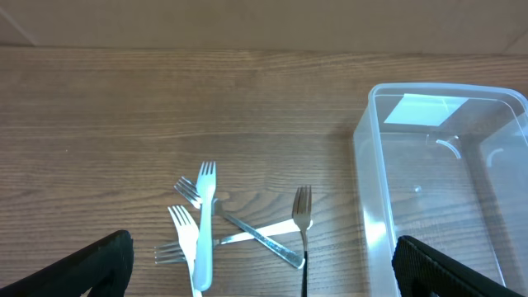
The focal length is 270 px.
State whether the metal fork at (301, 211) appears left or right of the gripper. I'm going with right.
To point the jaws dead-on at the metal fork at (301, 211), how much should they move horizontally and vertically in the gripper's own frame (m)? It's 0.048 m right and 0.156 m down in the gripper's frame.
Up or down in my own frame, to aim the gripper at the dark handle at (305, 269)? The gripper should go down.
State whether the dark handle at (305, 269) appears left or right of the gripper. I'm going with right.
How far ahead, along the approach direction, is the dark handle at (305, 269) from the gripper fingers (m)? 0.155 m forward.
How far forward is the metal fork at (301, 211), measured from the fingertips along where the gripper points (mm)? About 209 mm, forward only.
